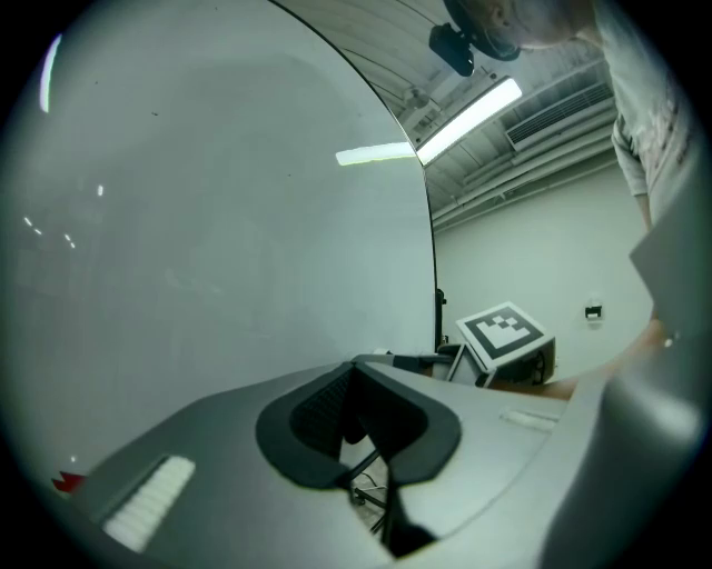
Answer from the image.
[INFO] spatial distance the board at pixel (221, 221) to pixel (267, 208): 35 millimetres
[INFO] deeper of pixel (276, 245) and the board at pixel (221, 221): pixel (276, 245)
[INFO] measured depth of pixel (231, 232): 91 millimetres
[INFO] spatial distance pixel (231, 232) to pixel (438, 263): 2422 millimetres
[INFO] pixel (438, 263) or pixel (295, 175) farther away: pixel (438, 263)
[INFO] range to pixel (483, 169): 1302 millimetres
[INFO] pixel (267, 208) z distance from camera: 110 millimetres
